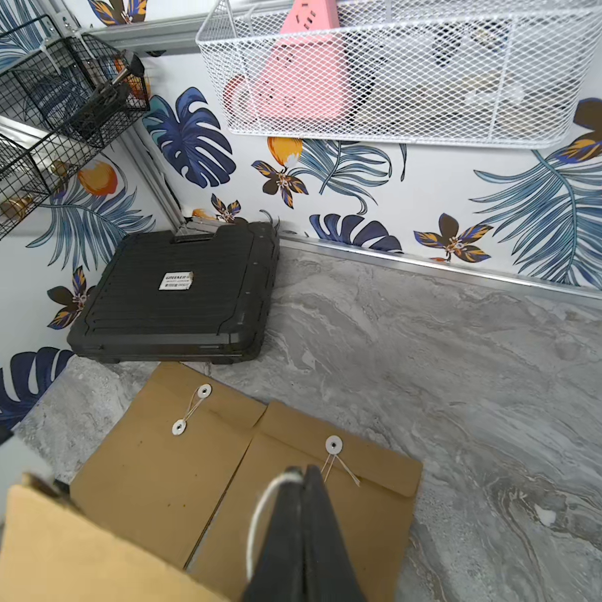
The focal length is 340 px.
Input: Does the black box at x=204, y=322 measure less than 21 inches in width? Answer yes or no.
Output: yes
Input: Which way must the black box at x=204, y=322 move to reach the white disc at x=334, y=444, left or right?
Output: right
Input: Picture-wise, does getting the white disc to the black box at x=204, y=322 require moving it down or up?
Output: up
